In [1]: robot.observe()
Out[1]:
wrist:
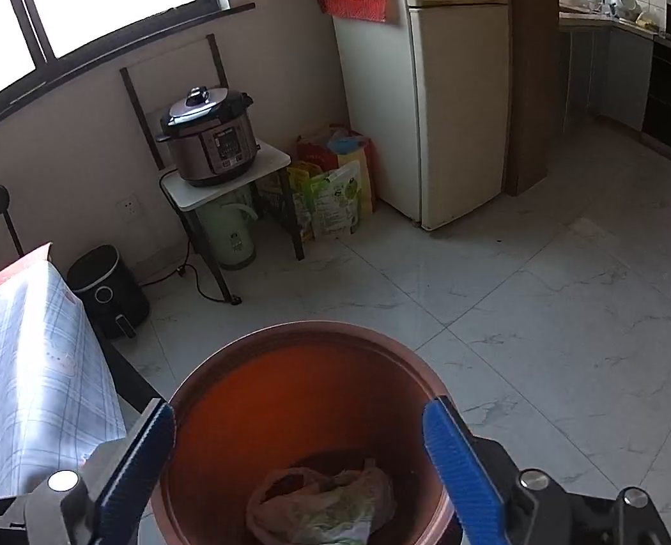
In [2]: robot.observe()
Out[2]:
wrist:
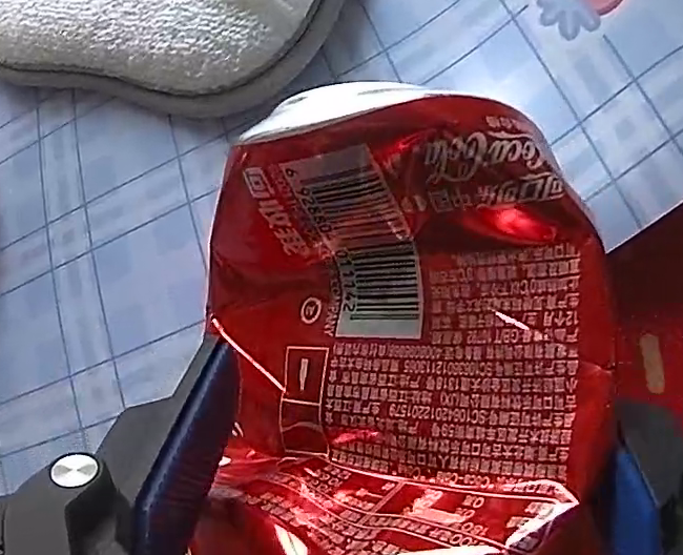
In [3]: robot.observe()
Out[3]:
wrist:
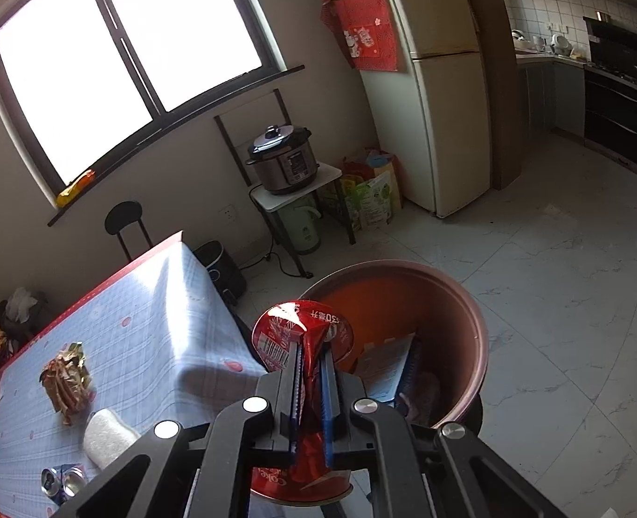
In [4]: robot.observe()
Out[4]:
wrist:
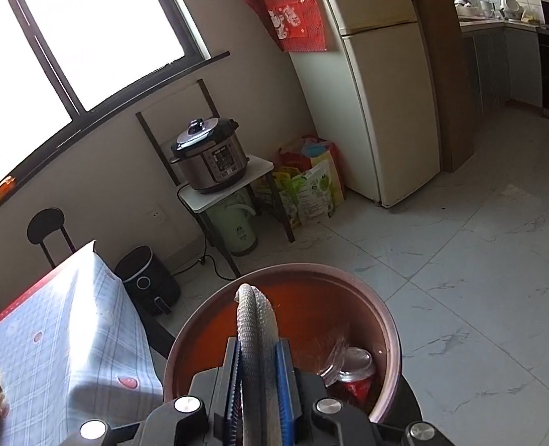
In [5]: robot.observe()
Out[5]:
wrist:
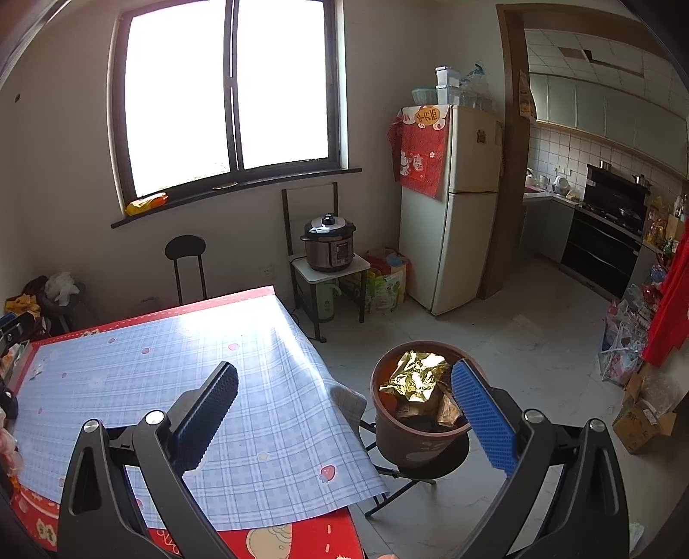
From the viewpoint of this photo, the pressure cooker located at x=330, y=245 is 135.8cm away.
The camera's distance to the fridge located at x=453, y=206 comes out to 133.7cm.
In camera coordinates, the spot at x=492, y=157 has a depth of 129.4cm.
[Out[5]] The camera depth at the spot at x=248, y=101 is 122.4cm.
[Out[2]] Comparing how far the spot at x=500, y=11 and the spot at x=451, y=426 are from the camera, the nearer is the spot at x=451, y=426.
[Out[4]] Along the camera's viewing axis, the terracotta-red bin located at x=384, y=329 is 28.4cm out.
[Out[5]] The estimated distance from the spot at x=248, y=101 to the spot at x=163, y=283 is 120.6cm.
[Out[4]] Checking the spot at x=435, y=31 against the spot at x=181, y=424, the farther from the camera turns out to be the spot at x=435, y=31.
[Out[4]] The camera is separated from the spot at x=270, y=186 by 136.9cm.
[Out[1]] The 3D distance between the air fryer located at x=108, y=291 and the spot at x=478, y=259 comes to 133.0cm.
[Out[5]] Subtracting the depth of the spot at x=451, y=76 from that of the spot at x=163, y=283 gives 29.6cm.
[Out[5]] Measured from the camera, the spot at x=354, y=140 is 152.6cm away.
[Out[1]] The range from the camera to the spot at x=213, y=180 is 114.7cm.
